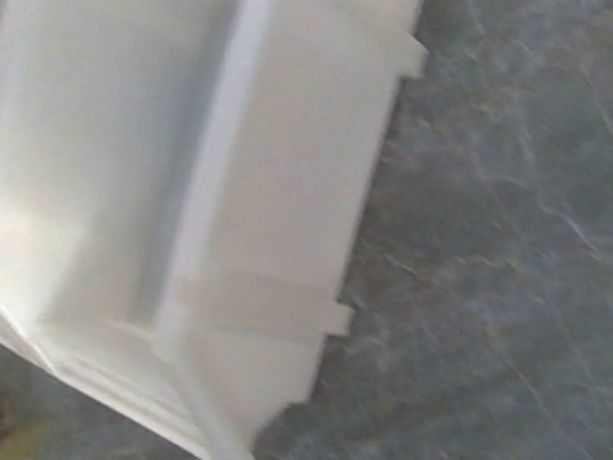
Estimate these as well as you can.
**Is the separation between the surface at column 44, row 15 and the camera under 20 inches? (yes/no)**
Yes

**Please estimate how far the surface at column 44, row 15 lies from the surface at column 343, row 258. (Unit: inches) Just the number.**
5.2

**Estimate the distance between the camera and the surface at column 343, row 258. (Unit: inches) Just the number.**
9.5

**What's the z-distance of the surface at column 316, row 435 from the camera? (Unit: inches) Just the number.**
9.4

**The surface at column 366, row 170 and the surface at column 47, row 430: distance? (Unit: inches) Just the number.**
8.0

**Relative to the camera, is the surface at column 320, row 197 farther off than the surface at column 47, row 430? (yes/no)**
No

